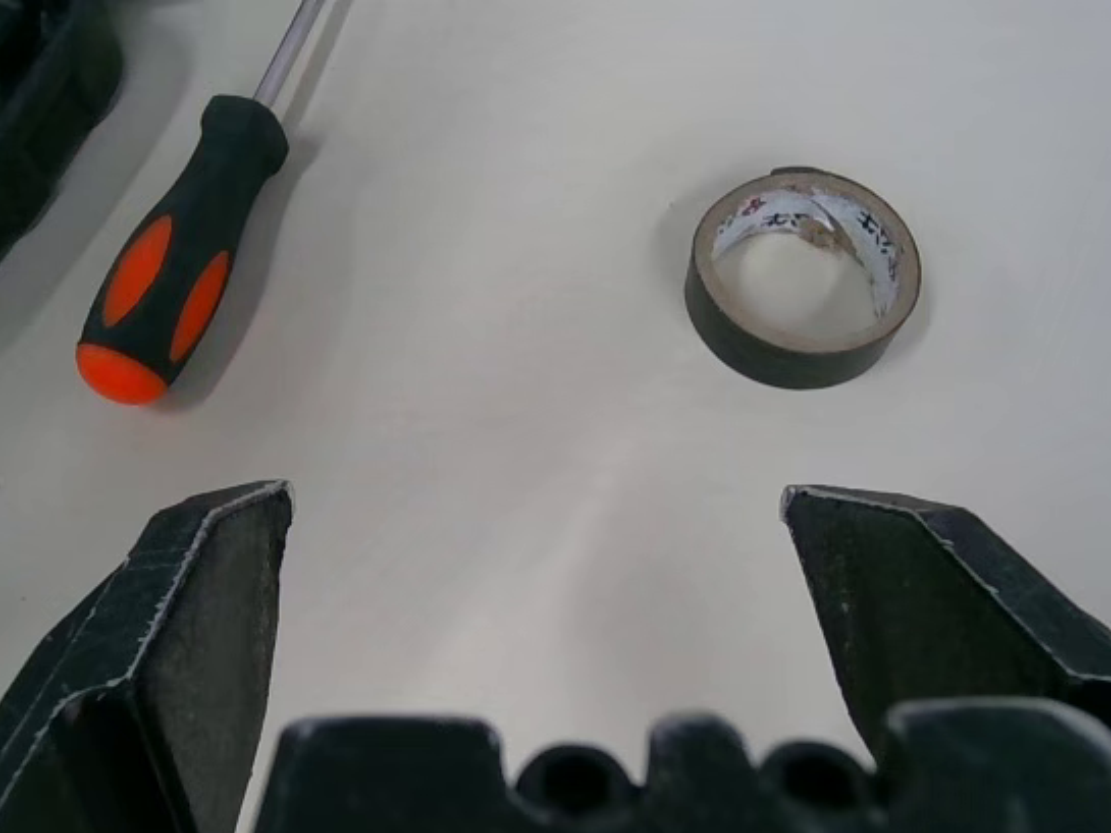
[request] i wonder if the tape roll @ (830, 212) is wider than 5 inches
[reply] No
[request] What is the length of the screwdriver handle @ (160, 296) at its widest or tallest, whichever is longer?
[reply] It's 3.5 inches long.
